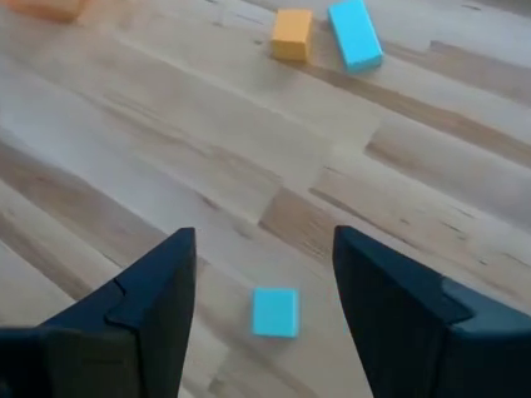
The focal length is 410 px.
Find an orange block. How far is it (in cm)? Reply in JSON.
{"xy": [292, 35], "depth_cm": 33.2}
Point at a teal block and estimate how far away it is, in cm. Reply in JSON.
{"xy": [355, 33], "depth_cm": 33.6}
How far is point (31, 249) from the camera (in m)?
0.367
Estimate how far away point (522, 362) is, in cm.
4.6
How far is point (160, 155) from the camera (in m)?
0.364
